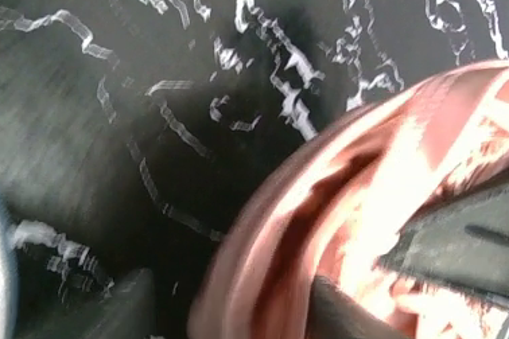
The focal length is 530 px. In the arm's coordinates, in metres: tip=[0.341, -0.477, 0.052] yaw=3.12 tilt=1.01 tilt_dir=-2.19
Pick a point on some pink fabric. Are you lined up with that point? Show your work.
Pink fabric: at (330, 211)
Spot straight below the gripper: (228, 284)
Offset right in the picture ≈ 0.012 m
Offset up in the picture ≈ 0.022 m
Picture right, in the arm's axes = (cos(yaw), sin(yaw)) = (cos(3.12), sin(3.12)) = (-1.000, 0.022)
Picture up, in the arm's axes = (-sin(yaw), cos(yaw)) = (-0.022, -1.000)
Move = offset right × picture right + offset up × picture up = 0.012 × (-1.000, 0.022) + 0.022 × (-0.022, -1.000) = (-0.012, -0.022) m
Target = tip + move = (0.341, -0.477) + (-0.012, -0.022) = (0.329, -0.499) m
Length of the move = √((-0.012)² + (-0.022)²) = 0.025 m
Lined up (within 0.02 m)? 0.025 ≥ 0.02, so no
